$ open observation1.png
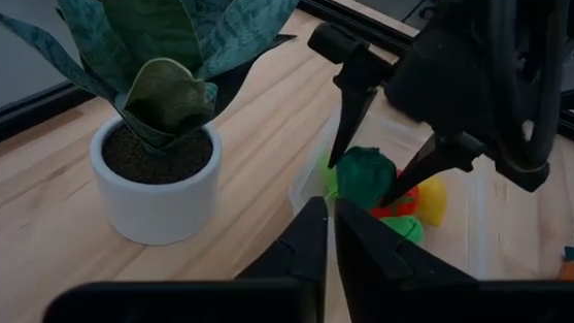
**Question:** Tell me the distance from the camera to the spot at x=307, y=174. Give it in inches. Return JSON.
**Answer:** {"result_in": 11.9}

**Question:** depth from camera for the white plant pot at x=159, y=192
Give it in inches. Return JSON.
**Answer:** {"result_in": 9.6}

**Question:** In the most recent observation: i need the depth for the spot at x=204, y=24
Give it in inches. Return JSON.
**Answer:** {"result_in": 9.7}

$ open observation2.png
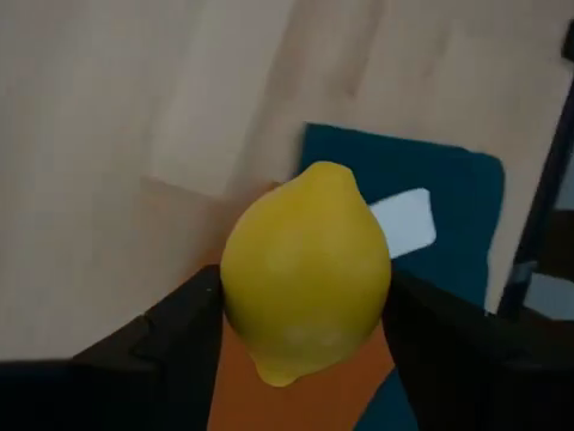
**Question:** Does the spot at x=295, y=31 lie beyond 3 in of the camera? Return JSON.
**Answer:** {"result": true}

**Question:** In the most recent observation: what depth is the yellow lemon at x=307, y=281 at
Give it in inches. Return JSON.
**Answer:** {"result_in": 3.4}

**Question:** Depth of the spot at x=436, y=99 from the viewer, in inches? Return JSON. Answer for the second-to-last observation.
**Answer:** {"result_in": 6.9}

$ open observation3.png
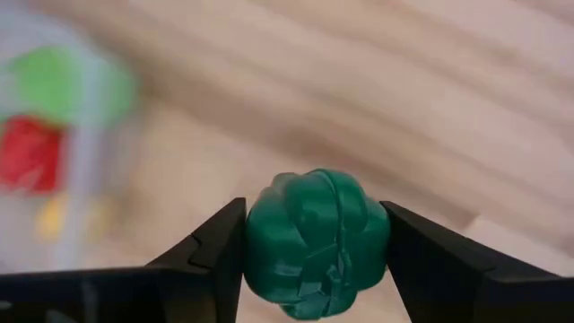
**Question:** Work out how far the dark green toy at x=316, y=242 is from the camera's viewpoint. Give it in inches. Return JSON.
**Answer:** {"result_in": 3.1}

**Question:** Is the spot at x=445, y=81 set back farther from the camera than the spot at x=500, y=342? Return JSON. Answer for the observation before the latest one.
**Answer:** {"result": true}

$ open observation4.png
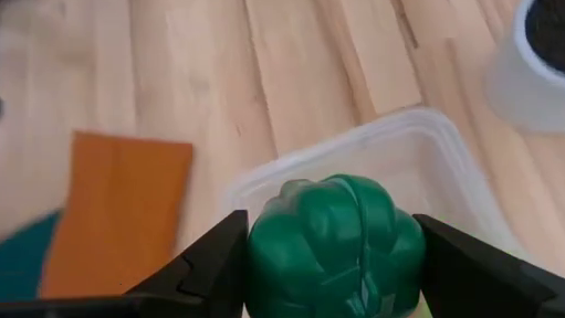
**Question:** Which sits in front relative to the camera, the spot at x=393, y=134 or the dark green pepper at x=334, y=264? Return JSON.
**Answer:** {"result": "dark green pepper at x=334, y=264"}

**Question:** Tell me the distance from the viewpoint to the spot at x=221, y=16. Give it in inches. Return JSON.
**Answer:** {"result_in": 15.2}

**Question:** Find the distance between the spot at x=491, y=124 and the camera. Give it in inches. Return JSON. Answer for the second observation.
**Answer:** {"result_in": 10.0}

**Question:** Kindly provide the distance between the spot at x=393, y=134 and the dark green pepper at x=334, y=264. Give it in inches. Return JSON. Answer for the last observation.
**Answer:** {"result_in": 6.9}

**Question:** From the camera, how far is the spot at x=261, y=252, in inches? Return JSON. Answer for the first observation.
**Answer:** {"result_in": 12.1}

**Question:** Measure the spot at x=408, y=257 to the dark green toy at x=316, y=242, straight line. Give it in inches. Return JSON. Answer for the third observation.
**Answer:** {"result_in": 1.2}

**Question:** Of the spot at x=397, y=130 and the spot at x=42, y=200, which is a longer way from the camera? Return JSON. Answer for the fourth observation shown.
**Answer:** {"result": "spot at x=42, y=200"}

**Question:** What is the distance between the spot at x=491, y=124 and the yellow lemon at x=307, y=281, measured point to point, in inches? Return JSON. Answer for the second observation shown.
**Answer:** {"result_in": 8.7}

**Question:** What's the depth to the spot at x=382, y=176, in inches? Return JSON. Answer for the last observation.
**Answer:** {"result_in": 11.4}

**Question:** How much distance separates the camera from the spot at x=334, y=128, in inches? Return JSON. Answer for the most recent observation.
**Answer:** {"result_in": 12.5}

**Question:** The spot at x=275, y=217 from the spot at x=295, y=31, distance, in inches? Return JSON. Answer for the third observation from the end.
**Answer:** {"result_in": 5.9}

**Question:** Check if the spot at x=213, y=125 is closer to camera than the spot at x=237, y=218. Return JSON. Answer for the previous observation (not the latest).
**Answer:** {"result": false}

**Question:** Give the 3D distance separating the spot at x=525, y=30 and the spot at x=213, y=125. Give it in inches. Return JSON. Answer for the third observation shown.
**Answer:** {"result_in": 7.6}

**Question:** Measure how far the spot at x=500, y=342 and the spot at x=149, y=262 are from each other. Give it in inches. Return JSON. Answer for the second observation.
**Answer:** {"result_in": 6.3}

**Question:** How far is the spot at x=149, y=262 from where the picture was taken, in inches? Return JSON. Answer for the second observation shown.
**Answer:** {"result_in": 7.4}

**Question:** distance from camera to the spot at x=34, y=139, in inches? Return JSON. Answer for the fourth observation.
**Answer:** {"result_in": 15.9}

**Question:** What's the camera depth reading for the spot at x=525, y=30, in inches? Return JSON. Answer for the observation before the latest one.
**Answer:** {"result_in": 6.2}

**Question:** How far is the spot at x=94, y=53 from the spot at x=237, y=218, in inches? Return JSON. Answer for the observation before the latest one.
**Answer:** {"result_in": 6.7}

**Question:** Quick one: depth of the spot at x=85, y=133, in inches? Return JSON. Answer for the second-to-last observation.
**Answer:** {"result_in": 6.9}

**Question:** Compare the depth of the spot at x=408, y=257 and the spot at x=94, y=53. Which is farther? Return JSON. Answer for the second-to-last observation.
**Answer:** {"result": "spot at x=94, y=53"}

